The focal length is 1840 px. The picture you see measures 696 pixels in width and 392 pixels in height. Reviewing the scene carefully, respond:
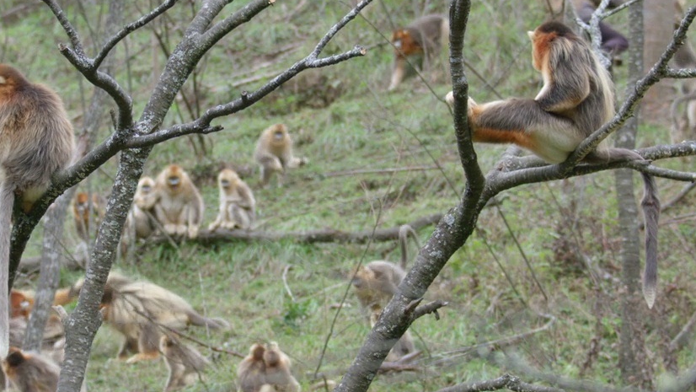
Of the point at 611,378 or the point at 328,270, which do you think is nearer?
the point at 611,378

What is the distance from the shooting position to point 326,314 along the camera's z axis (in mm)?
15832

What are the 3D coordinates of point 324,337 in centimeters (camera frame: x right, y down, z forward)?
(-19, 115, 1495)

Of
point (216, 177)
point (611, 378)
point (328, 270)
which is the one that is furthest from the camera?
point (216, 177)

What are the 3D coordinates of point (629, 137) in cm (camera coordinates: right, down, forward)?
(180, -37, 1188)

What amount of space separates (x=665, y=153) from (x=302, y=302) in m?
10.3

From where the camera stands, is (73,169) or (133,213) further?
(133,213)

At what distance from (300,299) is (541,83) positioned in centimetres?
487

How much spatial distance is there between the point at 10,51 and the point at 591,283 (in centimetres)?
1511

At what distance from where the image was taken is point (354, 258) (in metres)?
17.8

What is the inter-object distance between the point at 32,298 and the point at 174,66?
11371 mm

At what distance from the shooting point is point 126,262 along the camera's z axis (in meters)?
19.7

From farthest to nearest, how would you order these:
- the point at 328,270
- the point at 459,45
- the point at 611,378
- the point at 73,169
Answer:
the point at 328,270
the point at 611,378
the point at 73,169
the point at 459,45

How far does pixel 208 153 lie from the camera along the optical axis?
23.7 m

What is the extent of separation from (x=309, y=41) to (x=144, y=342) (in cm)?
983

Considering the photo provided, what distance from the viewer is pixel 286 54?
26.6 meters

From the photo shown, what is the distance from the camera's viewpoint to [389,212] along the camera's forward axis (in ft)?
62.9

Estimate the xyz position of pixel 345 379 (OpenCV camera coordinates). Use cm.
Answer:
(-1, 71, 711)

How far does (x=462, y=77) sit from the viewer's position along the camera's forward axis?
18.7 ft

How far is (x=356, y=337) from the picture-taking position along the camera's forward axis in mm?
15086

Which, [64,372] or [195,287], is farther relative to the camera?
[195,287]

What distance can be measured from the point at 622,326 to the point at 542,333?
113 centimetres

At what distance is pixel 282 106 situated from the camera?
25.8m
